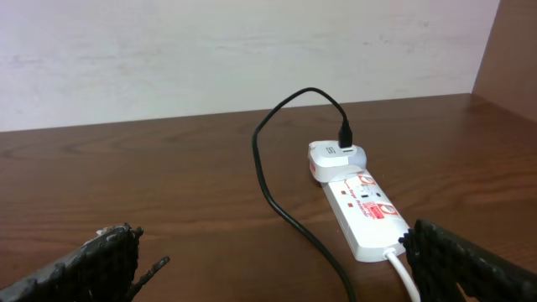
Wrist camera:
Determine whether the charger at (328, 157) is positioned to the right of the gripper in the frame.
yes
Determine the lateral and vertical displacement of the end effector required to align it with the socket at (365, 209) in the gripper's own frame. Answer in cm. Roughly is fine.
right: 11 centimetres / down: 12 centimetres
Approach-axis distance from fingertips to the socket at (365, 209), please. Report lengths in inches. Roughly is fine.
7 inches
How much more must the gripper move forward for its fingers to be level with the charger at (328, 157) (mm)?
238 millimetres
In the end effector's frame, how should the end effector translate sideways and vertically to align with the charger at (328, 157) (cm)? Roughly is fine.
right: 8 centimetres / down: 8 centimetres
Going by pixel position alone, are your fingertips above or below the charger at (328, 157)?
below
